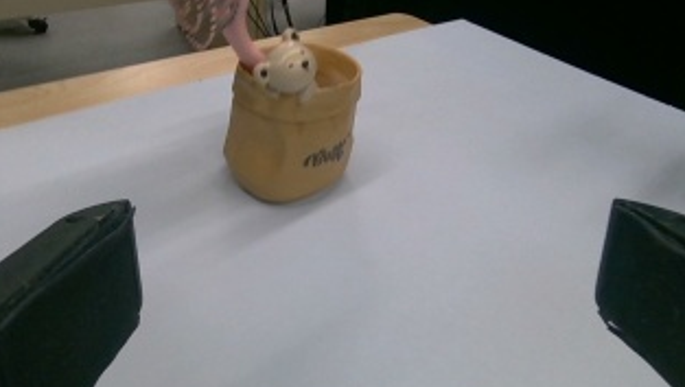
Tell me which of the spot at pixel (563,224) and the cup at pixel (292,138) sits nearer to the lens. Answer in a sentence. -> Of the spot at pixel (563,224) and the cup at pixel (292,138), nearest the camera position is the cup at pixel (292,138).
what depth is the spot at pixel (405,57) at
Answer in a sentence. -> The spot at pixel (405,57) lies at roughly 52.3 cm from the camera.
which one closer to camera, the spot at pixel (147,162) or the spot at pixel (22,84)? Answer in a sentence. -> Comparing how far the spot at pixel (147,162) and the spot at pixel (22,84) are from the camera, the nearer is the spot at pixel (147,162).
